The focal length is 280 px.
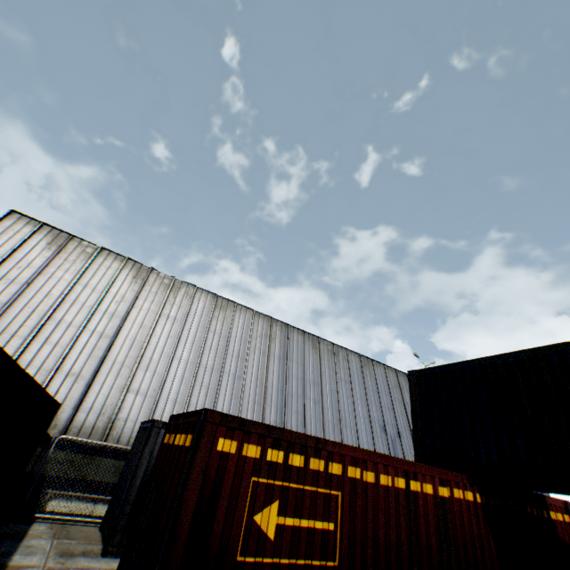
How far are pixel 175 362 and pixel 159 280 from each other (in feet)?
17.7

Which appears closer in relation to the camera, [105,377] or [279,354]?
[105,377]

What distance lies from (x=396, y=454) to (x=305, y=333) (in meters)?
10.5

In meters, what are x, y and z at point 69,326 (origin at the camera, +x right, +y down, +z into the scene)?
(-10.12, 1.94, 13.35)

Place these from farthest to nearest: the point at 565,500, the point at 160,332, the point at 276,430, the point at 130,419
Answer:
the point at 160,332, the point at 130,419, the point at 565,500, the point at 276,430

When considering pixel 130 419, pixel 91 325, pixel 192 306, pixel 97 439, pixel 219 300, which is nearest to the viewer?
pixel 97 439

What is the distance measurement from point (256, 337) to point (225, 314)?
2558mm

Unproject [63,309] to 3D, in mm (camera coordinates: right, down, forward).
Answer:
(-10593, 1172, 13641)

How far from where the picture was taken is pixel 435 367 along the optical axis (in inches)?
369

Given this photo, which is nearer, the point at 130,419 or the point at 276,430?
the point at 276,430

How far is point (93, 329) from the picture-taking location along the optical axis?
13828 mm

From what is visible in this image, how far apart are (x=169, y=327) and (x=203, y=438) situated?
42.2 ft

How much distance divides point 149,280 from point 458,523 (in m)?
17.0

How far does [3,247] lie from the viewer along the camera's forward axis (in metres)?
13.8

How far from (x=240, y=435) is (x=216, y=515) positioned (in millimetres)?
1062

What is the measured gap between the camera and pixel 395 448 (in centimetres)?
2022

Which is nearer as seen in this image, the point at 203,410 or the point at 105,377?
the point at 203,410

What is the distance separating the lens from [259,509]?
4.42 metres

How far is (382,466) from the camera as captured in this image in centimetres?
593

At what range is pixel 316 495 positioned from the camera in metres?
4.98

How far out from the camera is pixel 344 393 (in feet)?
67.4

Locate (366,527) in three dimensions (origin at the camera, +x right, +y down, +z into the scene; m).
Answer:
(1.50, 4.46, 5.23)

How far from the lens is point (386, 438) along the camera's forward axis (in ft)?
66.4
